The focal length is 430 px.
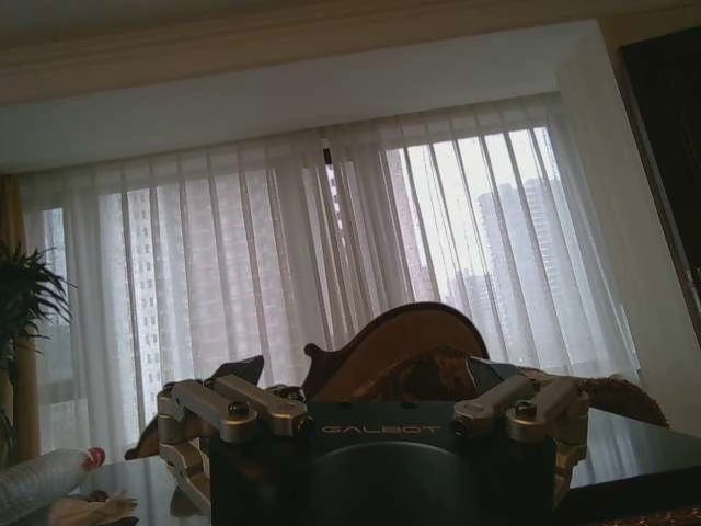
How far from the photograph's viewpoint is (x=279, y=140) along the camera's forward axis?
9.205 ft

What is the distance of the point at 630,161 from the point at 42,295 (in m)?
2.87

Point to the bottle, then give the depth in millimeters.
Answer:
[44, 482], 514 millimeters

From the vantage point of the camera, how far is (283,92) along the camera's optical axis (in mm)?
2156

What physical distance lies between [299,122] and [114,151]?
1102 millimetres

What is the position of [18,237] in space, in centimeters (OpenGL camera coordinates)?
(-197.4, 16.2, -255.7)

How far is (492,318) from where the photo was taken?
8.597ft

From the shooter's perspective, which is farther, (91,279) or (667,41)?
(91,279)

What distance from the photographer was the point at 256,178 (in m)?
2.75

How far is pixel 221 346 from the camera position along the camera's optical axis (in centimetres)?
254.2

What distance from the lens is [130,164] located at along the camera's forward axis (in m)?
2.74

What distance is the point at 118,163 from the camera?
2737 millimetres

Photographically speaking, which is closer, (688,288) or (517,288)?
(688,288)

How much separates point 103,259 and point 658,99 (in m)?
3.02

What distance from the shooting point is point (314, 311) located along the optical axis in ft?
8.53

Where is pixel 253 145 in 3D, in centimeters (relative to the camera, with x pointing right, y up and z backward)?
(-59.8, 78.0, -279.5)

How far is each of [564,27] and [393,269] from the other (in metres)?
1.52
